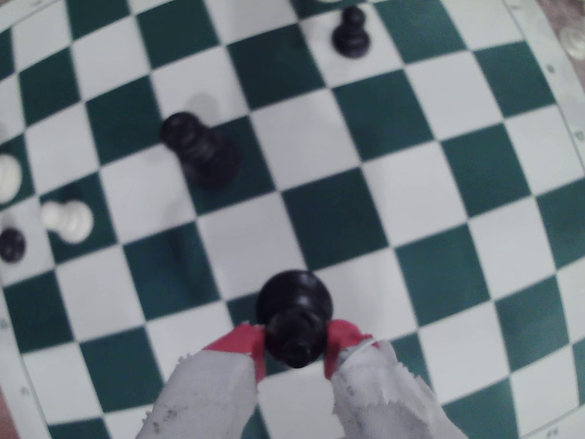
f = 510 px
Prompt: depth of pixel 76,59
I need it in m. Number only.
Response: 0.226

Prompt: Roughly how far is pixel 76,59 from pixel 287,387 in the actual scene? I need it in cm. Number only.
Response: 19.2

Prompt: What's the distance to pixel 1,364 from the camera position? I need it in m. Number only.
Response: 0.211

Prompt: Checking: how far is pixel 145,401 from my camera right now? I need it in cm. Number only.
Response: 20.8

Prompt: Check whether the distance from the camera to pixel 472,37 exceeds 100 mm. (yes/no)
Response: Yes.

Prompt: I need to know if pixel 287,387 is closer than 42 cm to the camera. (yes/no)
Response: Yes.

